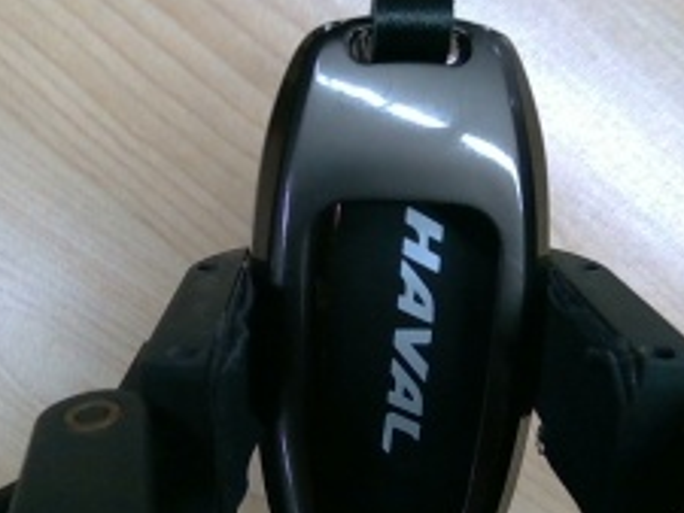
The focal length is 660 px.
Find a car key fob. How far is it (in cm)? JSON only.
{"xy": [399, 217], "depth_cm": 8.5}
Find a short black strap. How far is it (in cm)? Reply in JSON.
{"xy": [411, 13], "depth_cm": 8.0}
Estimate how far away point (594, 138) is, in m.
0.194
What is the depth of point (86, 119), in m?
0.206
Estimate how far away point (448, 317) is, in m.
0.086
